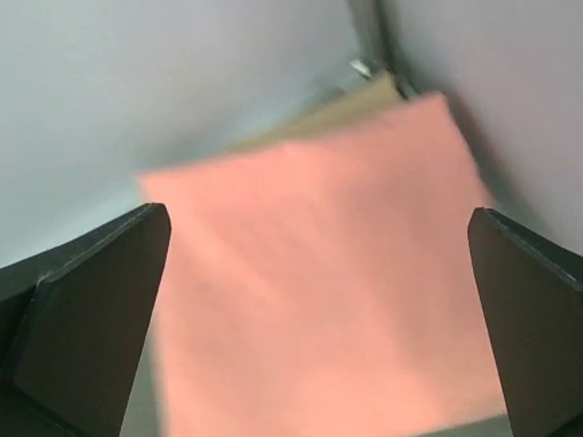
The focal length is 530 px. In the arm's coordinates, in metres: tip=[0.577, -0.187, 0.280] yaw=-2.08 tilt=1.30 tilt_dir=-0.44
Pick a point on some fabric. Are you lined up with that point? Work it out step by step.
Fabric: at (320, 334)
Going straight down, the gripper lands at: (395, 323)
Offset right in the picture ≈ -0.053 m
Offset up in the picture ≈ -0.006 m
Picture right, in the arm's axes = (cos(yaw), sin(yaw)) = (cos(-2.08), sin(-2.08)) = (-0.487, -0.873)
Picture up, in the arm's axes = (-sin(yaw), cos(yaw)) = (0.873, -0.487)
Move = offset right × picture right + offset up × picture up = -0.053 × (-0.487, -0.873) + (-0.006) × (0.873, -0.487) = (0.021, 0.049) m
New position = tip + move = (0.577, -0.187) + (0.021, 0.049) = (0.598, -0.138) m
Distance to move = √(0.021² + 0.049²) = 0.053 m
Lined up (within 0.02 m)? 0.053 ≥ 0.02, so no
